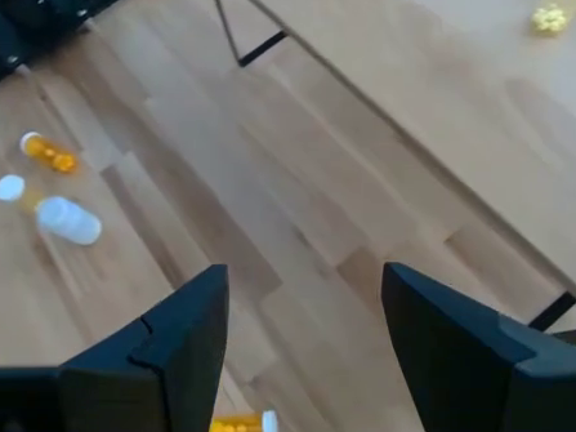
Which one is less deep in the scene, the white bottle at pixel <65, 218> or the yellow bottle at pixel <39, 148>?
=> The white bottle
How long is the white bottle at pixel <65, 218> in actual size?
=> 67 millimeters
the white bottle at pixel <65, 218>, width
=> 34 millimeters
